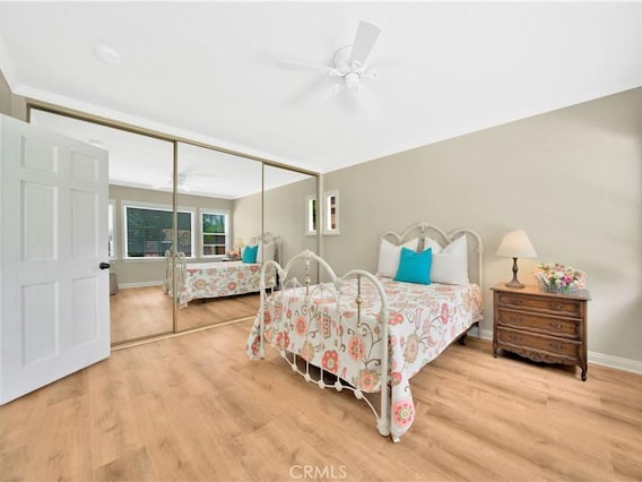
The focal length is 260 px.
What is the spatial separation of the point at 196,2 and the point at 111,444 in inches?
101

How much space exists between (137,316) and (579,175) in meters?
5.25

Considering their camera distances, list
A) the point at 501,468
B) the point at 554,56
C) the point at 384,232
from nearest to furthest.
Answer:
the point at 501,468, the point at 554,56, the point at 384,232

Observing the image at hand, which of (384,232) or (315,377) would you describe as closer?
(315,377)

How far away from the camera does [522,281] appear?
8.83 feet

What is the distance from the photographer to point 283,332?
91.5 inches

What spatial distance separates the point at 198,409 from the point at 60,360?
138 cm

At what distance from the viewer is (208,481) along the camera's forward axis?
1286 millimetres

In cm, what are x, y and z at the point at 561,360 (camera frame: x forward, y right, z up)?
(211, 204, -101)

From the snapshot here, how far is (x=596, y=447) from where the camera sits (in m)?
1.37

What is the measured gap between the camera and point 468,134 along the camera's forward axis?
10.1ft

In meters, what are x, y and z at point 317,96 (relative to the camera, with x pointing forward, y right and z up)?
(2.53, -0.03, 1.39)

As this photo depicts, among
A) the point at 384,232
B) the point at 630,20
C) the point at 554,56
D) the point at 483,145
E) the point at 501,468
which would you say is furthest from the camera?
the point at 384,232

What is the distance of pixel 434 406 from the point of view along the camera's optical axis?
5.84ft

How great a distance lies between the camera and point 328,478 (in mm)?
1271

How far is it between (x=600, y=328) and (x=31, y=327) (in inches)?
188

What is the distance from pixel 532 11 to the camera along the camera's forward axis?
1.53m

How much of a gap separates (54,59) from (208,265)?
8.22ft

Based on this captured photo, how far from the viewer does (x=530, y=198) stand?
264 cm

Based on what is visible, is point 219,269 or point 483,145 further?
point 219,269

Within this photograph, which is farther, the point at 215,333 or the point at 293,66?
the point at 215,333

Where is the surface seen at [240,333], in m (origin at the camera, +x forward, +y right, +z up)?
(3.32, -0.99, -1.14)

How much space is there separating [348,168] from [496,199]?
7.81ft
